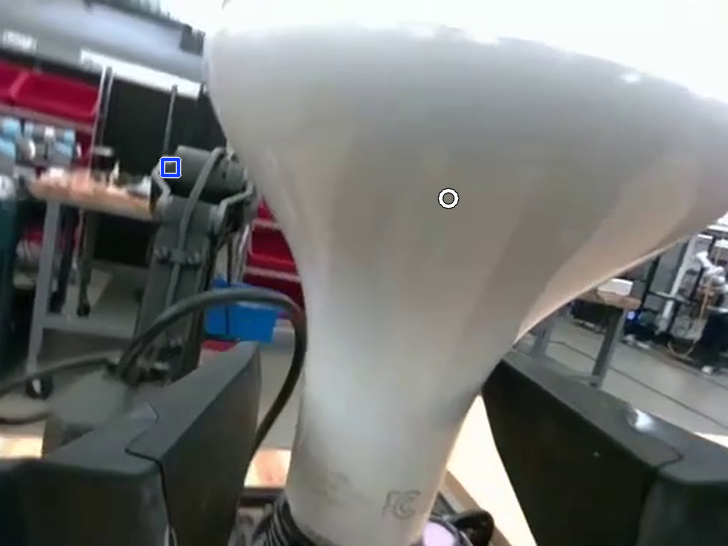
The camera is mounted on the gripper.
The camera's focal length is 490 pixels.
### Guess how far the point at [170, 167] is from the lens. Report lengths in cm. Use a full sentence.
The camera depth at the point at [170, 167] is 43.5 cm.

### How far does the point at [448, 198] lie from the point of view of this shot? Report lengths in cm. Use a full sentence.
The point at [448, 198] sits 7.2 cm from the camera.

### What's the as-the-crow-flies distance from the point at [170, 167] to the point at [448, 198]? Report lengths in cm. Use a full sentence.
From the point at [170, 167] to the point at [448, 198] it is 41.9 cm.

